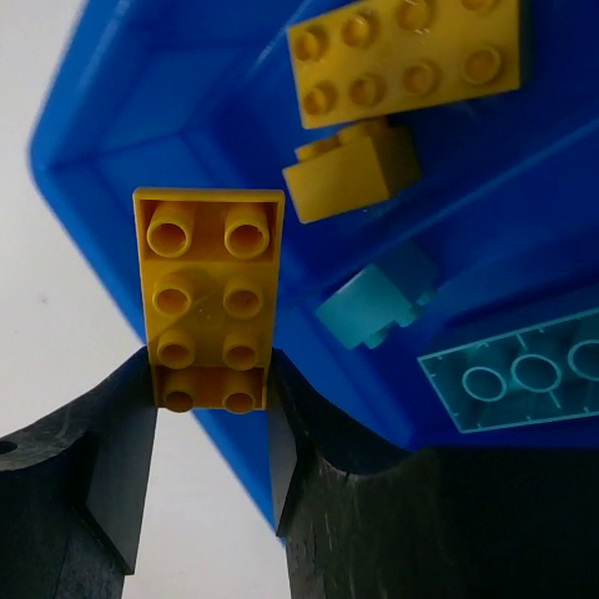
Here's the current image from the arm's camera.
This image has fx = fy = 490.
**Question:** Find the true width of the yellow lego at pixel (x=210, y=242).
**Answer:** 32 millimetres

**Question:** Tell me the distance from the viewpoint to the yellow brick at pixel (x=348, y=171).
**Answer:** 147 millimetres

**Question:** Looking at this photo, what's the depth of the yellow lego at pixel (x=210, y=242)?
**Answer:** 112 millimetres

